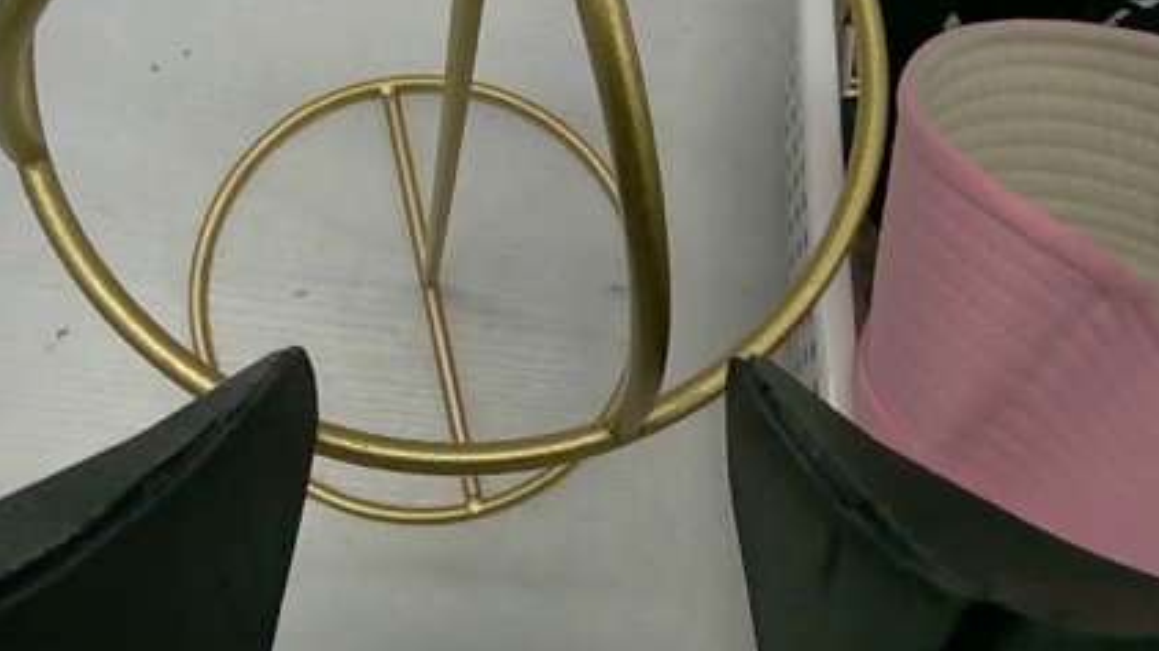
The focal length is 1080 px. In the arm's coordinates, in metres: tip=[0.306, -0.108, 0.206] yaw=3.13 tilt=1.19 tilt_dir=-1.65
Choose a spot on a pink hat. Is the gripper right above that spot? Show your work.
Pink hat: pixel (1154, 330)
Where the gripper would land: (445, 487)
Gap right in the image ≈ 0.161 m
Gap up in the image ≈ 0.031 m
Image right, in the arm's axes = (cos(yaw), sin(yaw)) = (cos(3.13), sin(3.13)) = (-1.000, 0.012)
Image up, in the arm's axes = (-sin(yaw), cos(yaw)) = (-0.012, -1.000)
Move = gap right × image right + gap up × image up = 0.161 × (-1.000, 0.012) + 0.031 × (-0.012, -1.000) = (-0.161, -0.029) m
New position = tip + move = (0.306, -0.108) + (-0.161, -0.029) = (0.145, -0.137) m
Distance to move = √((-0.161)² + (-0.029)²) = 0.164 m
Lined up (within 0.02 m)? 0.164 ≥ 0.02, so no
